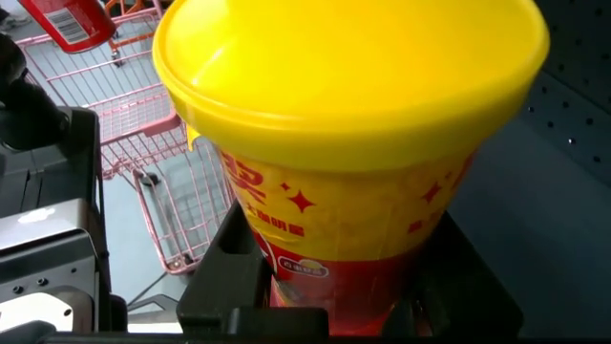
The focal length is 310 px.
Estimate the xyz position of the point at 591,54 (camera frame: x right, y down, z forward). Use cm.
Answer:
(22.8, -9.4, 25.4)

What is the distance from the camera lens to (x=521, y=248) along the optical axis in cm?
23.7

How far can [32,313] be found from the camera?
36.4 centimetres

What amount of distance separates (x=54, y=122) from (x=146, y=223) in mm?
1005

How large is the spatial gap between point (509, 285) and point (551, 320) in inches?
1.15

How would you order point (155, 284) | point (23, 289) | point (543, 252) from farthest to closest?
point (155, 284) > point (23, 289) > point (543, 252)

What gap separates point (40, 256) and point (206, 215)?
3.043 ft

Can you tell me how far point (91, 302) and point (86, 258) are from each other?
67 millimetres

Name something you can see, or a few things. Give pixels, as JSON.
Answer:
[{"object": "pink wire cart", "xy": [143, 124]}]

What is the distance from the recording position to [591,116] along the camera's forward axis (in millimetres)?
267

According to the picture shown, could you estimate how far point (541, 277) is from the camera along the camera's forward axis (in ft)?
0.736

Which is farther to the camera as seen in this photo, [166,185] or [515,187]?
[166,185]

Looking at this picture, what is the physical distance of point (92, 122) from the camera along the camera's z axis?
54.2 centimetres

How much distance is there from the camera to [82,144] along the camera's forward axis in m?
0.510

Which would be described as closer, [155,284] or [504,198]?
[504,198]

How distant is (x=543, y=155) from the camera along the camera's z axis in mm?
291

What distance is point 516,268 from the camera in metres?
0.228

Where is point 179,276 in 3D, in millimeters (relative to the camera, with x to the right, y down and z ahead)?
(-514, 421, 1267)
